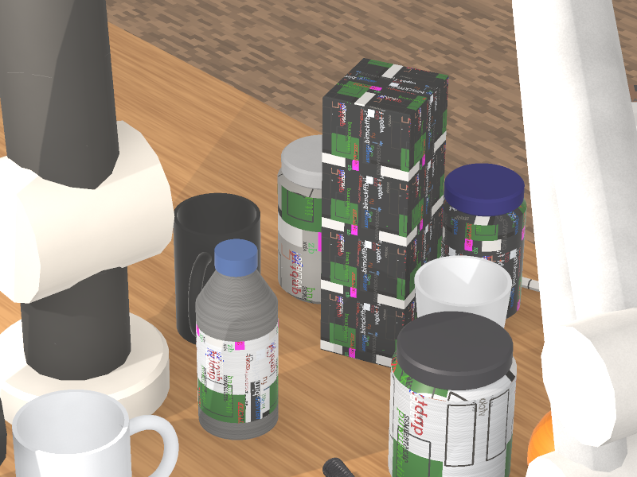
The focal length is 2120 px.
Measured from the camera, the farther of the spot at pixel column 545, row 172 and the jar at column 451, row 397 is the jar at column 451, row 397.
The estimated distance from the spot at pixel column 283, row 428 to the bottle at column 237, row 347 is 0.3 ft.
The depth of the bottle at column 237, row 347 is 4.9 ft.
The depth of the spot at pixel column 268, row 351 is 4.9 ft.
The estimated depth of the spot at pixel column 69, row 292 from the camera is 4.9 ft.
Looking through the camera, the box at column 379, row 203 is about 5.1 ft away.
